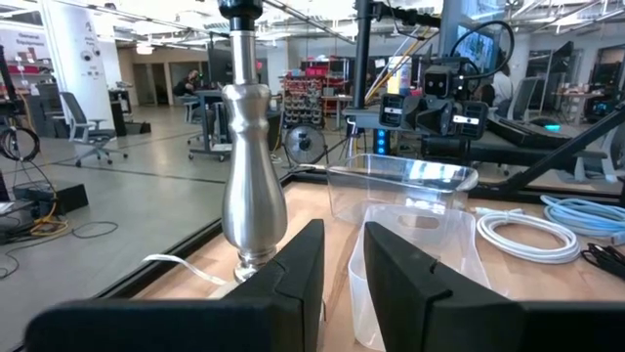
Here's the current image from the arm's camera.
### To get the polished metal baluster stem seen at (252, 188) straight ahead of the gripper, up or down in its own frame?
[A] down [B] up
[A] down

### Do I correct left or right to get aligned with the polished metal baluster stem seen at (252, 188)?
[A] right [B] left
[B] left

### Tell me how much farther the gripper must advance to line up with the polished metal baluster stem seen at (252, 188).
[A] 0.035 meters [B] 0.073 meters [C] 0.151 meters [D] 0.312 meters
[C] 0.151 meters

